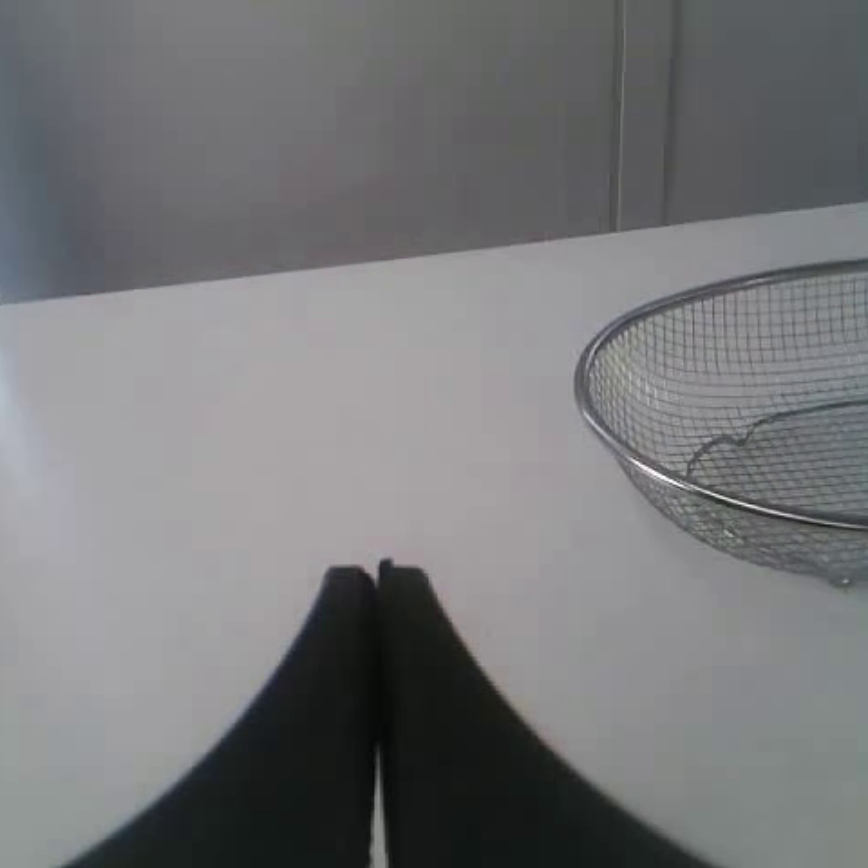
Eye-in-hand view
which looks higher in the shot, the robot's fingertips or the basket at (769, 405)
The basket at (769, 405) is higher in the shot.
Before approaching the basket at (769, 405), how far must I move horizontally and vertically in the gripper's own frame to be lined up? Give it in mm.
You'd move 216 millimeters to the right and 102 millimeters down.
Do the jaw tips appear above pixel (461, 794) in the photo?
Yes.
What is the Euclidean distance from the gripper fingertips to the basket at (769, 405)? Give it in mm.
About 420 millimeters straight-line.
